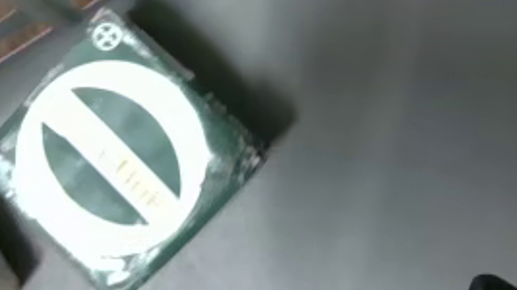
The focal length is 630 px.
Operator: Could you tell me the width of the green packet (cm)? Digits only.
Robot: 6.1
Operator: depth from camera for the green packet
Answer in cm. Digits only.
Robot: 18.1
